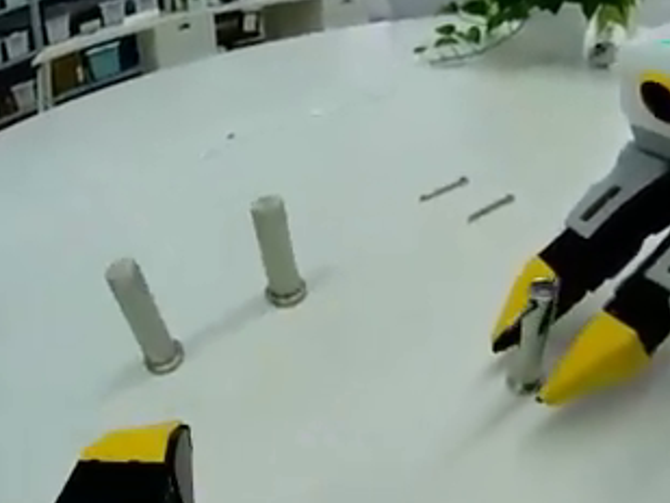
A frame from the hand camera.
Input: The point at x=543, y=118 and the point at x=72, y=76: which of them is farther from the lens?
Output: point at x=72, y=76
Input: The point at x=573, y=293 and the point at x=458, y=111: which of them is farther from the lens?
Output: point at x=458, y=111
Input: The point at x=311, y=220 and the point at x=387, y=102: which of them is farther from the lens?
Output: point at x=387, y=102
